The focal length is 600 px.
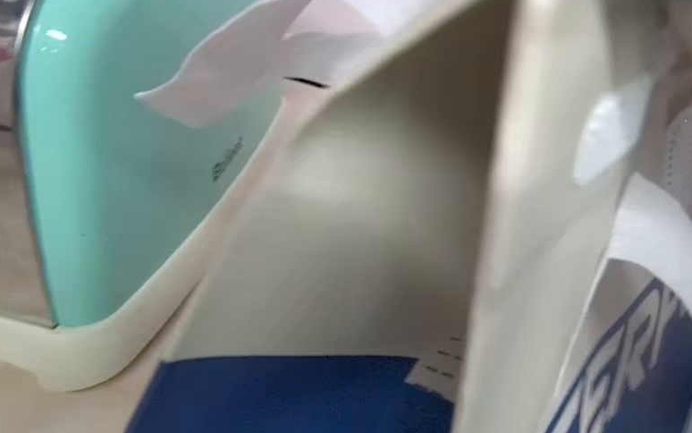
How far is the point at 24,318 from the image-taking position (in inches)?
11.68

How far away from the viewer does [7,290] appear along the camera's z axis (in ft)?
0.93

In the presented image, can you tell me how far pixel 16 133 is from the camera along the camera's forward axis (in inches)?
9.45

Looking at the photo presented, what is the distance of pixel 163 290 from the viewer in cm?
34.3

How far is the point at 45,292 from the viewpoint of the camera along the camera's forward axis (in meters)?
0.28

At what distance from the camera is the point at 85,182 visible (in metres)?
0.26
